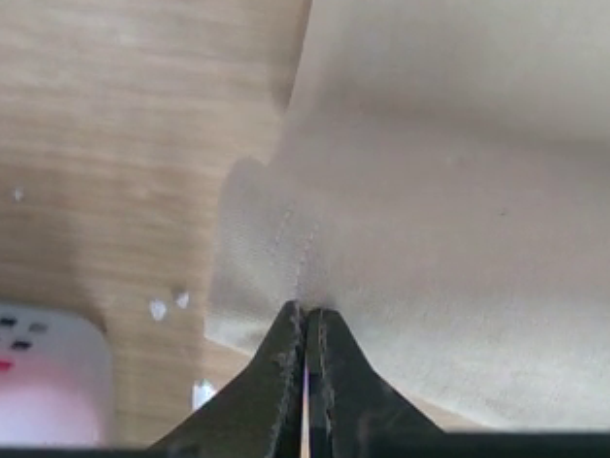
* **the surface at (609, 132) depth:** 8 in
* **direct distance the surface at (78, 358)–the surface at (609, 132):** 7 in
* **the surface at (78, 358) camera depth:** 9 in
* **the surface at (76, 422) camera distance:** 9 in
* **camera range to the surface at (527, 130):** 9 in
* **the surface at (142, 90) / the surface at (76, 422) distance:** 4 in
